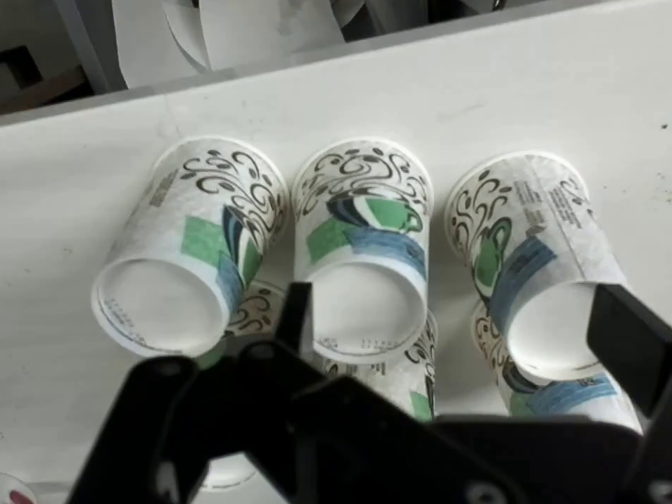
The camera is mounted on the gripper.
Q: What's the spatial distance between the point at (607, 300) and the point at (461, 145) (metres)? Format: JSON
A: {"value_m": 0.17}
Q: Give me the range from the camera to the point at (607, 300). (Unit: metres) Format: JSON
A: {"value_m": 0.15}
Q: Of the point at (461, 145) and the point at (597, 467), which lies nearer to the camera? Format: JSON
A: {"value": "point at (597, 467)"}
